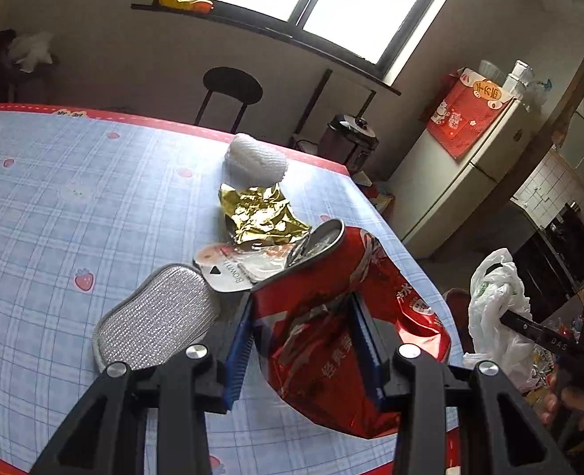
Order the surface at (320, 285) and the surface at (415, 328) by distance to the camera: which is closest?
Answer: the surface at (320, 285)
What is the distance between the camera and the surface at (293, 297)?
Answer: 9.7 cm
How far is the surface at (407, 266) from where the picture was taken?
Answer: 46.5 cm
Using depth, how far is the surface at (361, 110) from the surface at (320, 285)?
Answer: 167.0 cm
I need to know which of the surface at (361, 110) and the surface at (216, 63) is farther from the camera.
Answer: the surface at (361, 110)
